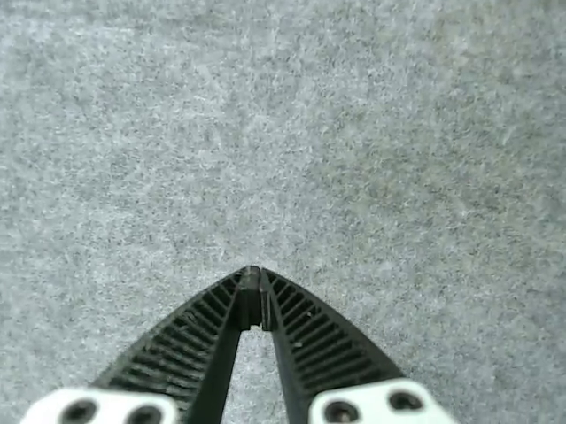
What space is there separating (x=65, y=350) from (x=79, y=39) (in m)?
0.14

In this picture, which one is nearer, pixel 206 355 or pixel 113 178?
pixel 206 355

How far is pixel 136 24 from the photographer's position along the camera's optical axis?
0.17 meters

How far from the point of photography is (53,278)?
0.19m

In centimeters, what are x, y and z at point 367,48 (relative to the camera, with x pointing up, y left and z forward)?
(6.5, -3.3, 16.1)

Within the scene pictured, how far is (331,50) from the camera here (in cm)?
16.2

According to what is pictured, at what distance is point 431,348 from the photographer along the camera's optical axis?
180 mm

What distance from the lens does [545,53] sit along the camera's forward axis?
0.16 meters

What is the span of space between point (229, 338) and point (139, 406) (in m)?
0.04

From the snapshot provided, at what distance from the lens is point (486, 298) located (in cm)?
17.5

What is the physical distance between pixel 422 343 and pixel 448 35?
12.8 centimetres

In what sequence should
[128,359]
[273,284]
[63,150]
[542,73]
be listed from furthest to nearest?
[63,150]
[542,73]
[273,284]
[128,359]

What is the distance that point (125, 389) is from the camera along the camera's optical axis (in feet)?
0.26

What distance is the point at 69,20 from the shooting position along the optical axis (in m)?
0.17

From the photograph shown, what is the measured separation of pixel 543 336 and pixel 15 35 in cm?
26.1

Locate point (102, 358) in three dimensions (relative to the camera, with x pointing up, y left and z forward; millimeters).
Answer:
(-71, 87, 195)

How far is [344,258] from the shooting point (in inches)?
6.93

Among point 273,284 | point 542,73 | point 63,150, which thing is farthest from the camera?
point 63,150

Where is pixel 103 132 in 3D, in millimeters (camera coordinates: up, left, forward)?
(35, 79, 176)

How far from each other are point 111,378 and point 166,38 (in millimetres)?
137

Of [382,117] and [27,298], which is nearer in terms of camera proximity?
[382,117]

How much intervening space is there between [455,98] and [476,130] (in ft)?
0.05

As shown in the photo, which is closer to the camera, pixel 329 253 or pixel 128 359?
pixel 128 359
